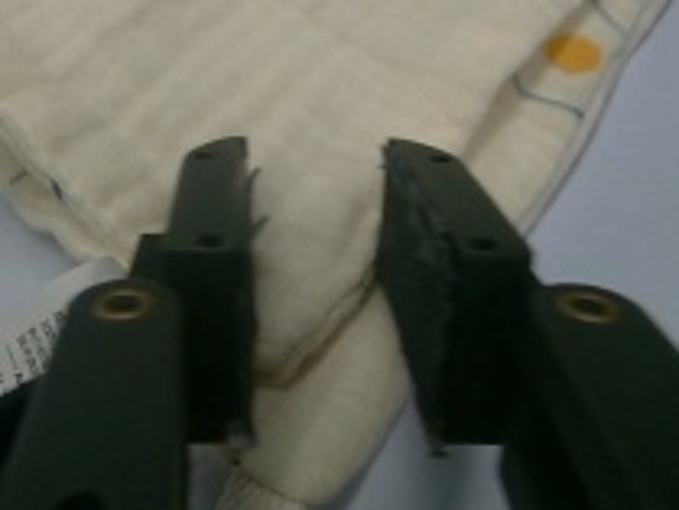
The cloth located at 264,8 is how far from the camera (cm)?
About 12.6 cm.
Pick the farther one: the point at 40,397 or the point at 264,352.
Farther: the point at 264,352
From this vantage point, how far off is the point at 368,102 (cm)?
The point at 368,102 sits about 11.6 cm away.
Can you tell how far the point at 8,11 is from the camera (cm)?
About 11.1 cm from the camera.
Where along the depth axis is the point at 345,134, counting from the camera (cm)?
Roughly 11.1 cm.
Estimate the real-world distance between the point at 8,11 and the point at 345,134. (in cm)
approx 6.0 cm
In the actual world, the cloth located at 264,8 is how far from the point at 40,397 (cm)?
About 8.9 cm, straight-line.
